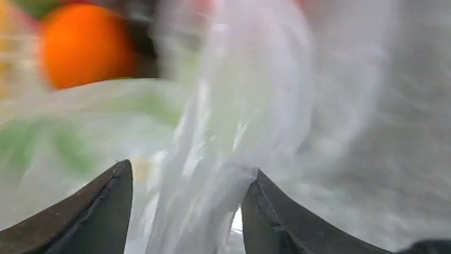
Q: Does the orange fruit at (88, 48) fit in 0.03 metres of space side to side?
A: No
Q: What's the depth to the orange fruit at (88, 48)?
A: 0.297 metres
